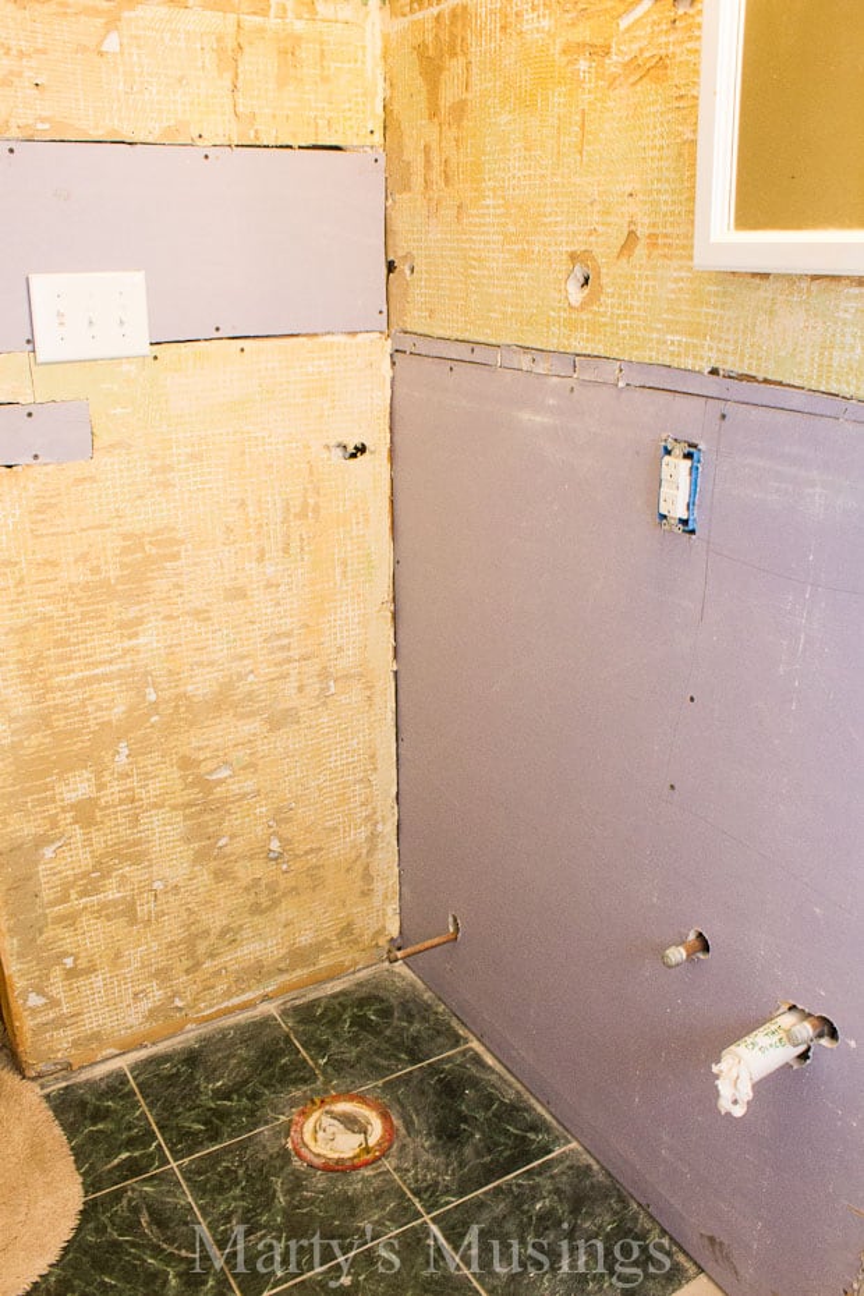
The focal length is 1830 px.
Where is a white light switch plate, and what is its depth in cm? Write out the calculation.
Position in the image: (89, 315)
Edges: (32, 317), (147, 314)
Size in the image = √((147 − 32)² + (317 − 314)²) = 115 px
Real size ≈ 16.3 cm
Depth = focal length × real size / size in the image = 1830 × 16.3 / 115 = 259.4 cm
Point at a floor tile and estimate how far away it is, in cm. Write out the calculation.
Position in the image: (563, 1236)
Edges: (438, 1217), (697, 1267)
Size in the image = √((697 − 438)² + (1267 − 1217)²) = 264 px
Real size ≈ 37.2 cm
Depth = focal length × real size / size in the image = 1830 × 37.2 / 264 = 257.9 cm
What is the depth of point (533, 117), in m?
2.459
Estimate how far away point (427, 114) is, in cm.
267.7
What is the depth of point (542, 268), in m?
2.494
